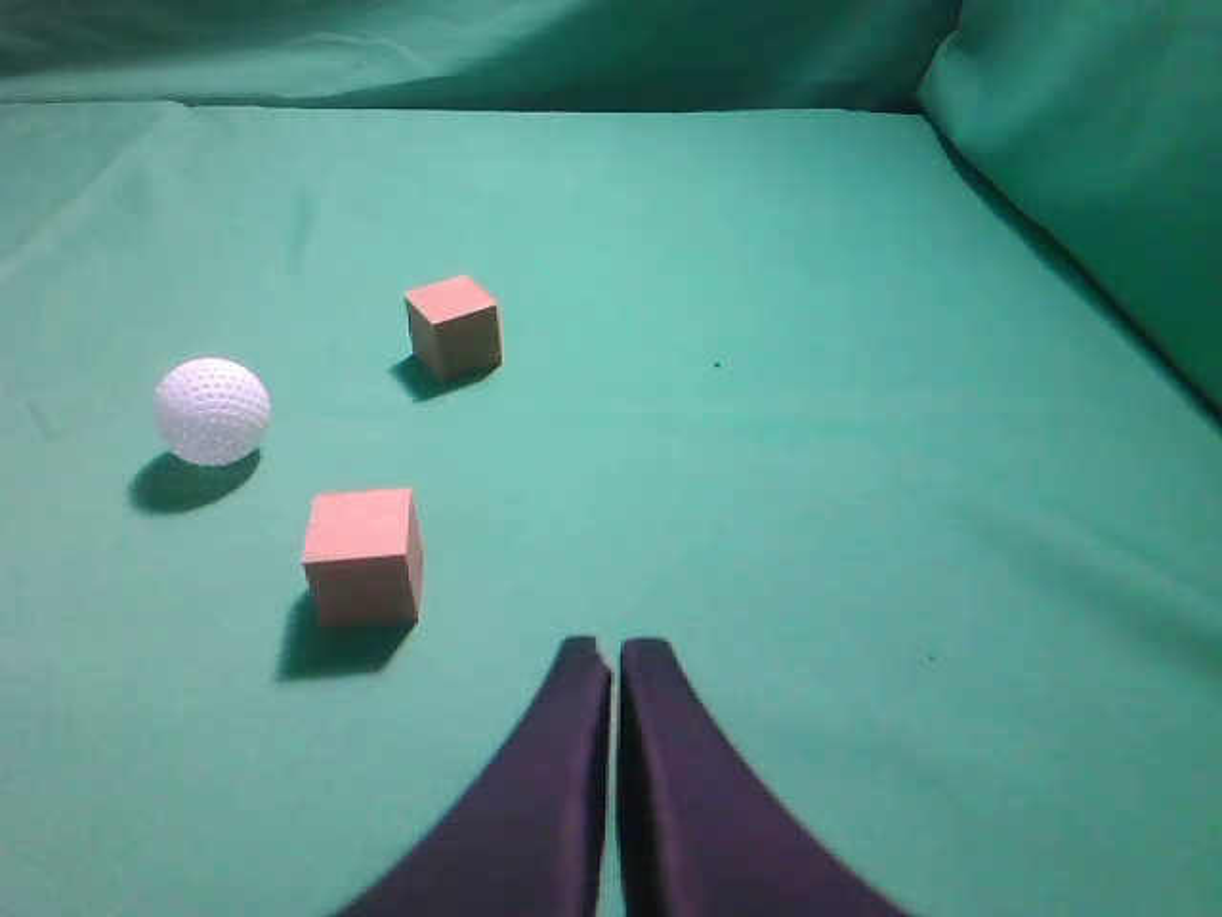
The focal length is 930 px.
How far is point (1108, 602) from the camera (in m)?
0.301
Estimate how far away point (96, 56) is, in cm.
68.2
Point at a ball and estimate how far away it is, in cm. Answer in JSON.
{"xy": [212, 409], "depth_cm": 33.0}
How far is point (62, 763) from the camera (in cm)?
25.3
